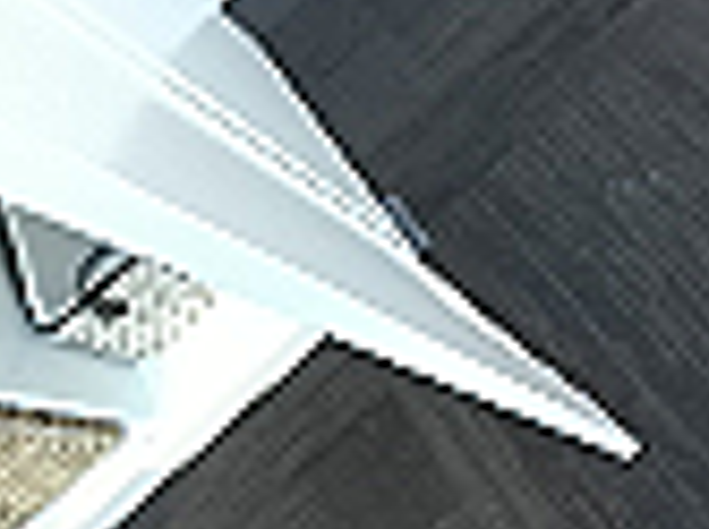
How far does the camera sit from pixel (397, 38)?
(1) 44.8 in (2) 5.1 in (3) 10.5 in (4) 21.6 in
(1) 44.8 in
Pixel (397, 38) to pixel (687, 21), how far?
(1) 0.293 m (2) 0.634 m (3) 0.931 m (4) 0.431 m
(4) 0.431 m
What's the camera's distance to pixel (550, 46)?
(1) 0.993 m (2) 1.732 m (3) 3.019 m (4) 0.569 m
(1) 0.993 m
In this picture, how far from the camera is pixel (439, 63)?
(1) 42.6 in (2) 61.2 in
(1) 42.6 in
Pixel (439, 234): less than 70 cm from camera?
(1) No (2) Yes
(1) No
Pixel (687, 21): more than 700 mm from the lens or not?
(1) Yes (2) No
(1) Yes
